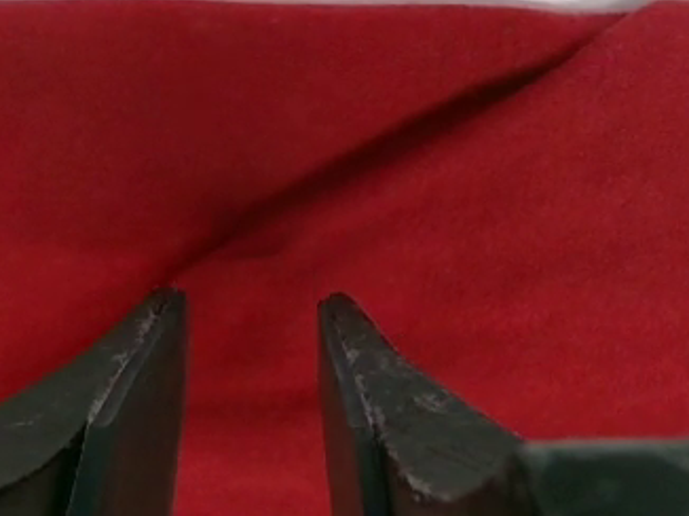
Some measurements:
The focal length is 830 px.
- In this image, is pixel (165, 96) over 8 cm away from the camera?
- Yes.
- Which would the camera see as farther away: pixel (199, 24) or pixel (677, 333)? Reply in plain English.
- Between pixel (199, 24) and pixel (677, 333), the more distant from the lens is pixel (677, 333).
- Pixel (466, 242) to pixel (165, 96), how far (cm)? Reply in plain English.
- The distance from pixel (466, 242) to pixel (165, 96) is 6.8 cm.
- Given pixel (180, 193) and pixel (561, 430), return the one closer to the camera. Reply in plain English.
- Looking at pixel (180, 193) and pixel (561, 430), the camera sits closer to pixel (180, 193).
